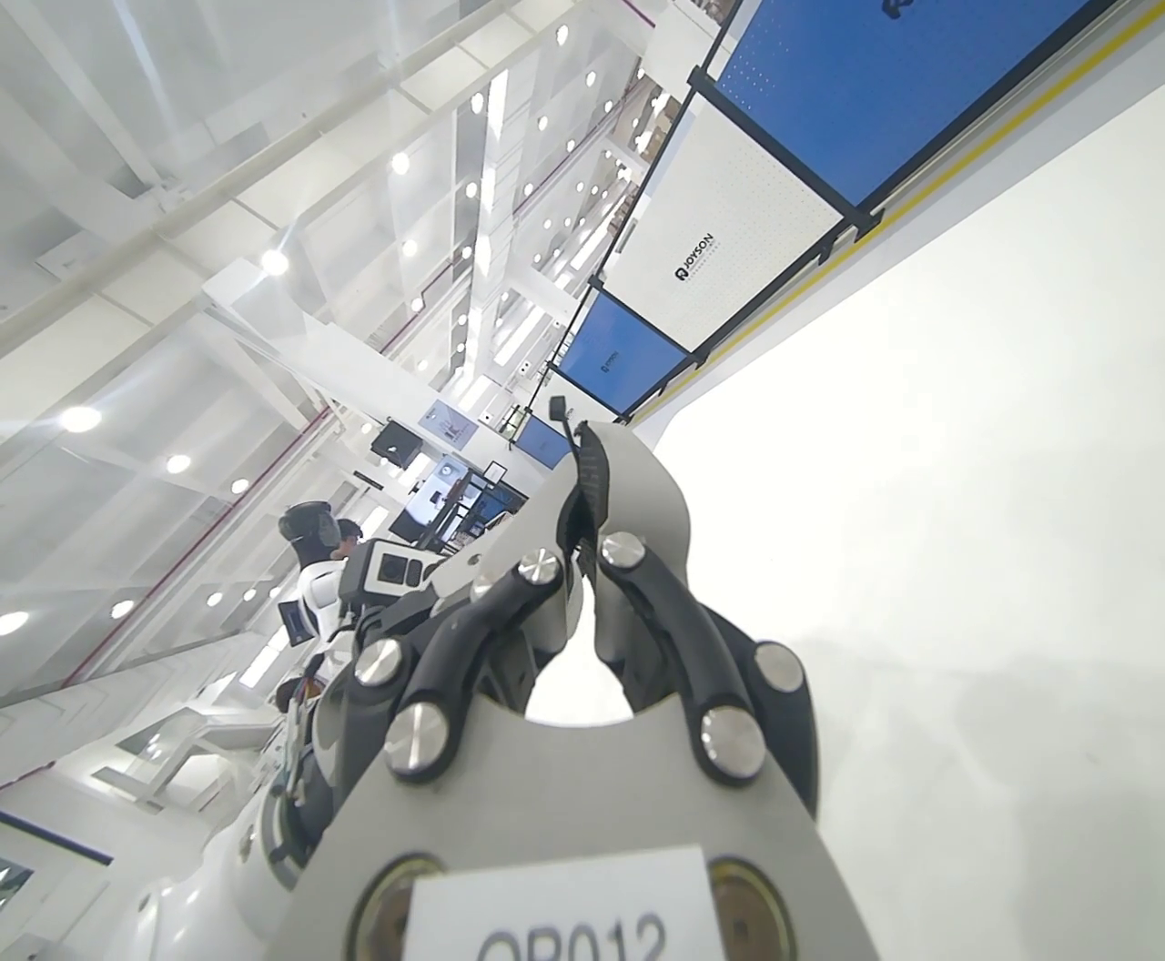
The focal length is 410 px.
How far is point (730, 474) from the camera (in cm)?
42.4
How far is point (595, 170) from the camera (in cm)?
564.0
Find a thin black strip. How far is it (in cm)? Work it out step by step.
Pixel: (702, 81)
Edge pixels: (691, 74), (868, 227)
Apparent size = sqrt((868 - 691)**2 + (227 - 74)**2) = 234 px
Real size ~ 93.7 cm
Distance from the camera = focal length * real size / apparent size = 410 * 93.7 / 234 = 164.2 cm
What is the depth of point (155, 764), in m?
3.708
